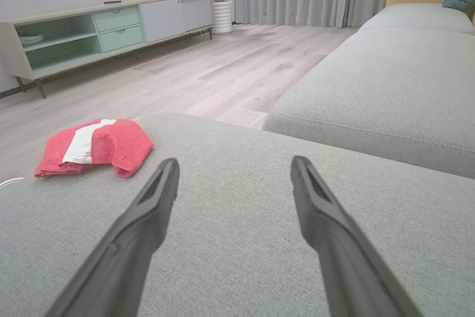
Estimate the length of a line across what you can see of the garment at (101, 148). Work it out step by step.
Real size ≈ 17.6 cm
Opposite edges: (45, 148), (151, 148)
Size in pixels = 151 − 45 = 106 px
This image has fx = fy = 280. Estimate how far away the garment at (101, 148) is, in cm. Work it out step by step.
Distance = focal length × real size ÷ size in pixels = 280 × 17.6 ÷ 106 = 46.5 cm
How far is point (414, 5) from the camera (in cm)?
200.2
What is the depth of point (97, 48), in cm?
216.5
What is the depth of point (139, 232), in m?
0.07
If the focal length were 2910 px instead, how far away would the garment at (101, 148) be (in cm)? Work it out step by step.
Distance = focal length × real size ÷ size in pixels = 2910 × 17.6 ÷ 106 = 483.2 cm
